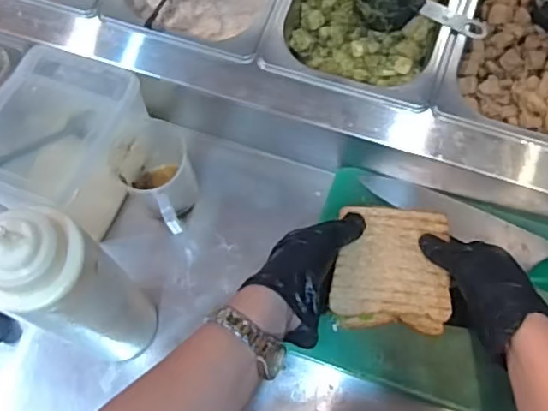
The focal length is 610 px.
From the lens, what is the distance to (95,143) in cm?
60.5

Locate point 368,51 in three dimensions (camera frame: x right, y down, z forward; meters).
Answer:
(0.098, -0.159, 0.629)

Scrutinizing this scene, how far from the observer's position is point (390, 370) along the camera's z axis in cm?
56.8

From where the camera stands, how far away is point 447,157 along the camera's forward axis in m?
0.589

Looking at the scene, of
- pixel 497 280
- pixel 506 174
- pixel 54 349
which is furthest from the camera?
pixel 54 349

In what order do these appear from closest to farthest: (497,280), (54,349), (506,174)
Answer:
(497,280) → (506,174) → (54,349)

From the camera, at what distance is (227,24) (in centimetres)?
66.5

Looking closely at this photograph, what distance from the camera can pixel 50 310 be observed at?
0.433 meters

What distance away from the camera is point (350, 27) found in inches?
25.15

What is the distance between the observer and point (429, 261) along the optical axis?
54.0 cm

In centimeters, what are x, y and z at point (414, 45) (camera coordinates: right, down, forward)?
(14.5, -16.5, 62.3)

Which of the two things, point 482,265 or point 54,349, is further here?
point 54,349

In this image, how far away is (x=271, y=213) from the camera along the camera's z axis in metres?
0.675

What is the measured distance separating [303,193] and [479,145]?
0.196 meters

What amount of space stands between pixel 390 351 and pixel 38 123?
1.436 ft

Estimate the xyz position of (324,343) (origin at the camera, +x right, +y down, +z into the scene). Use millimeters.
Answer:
(49, 131, 578)

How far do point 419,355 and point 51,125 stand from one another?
459mm

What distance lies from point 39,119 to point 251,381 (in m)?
0.391

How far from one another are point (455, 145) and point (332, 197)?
0.138 metres

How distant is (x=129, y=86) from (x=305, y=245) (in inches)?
10.32

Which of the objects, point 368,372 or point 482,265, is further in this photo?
point 368,372

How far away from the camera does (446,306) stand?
531mm

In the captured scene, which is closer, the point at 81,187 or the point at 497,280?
the point at 497,280
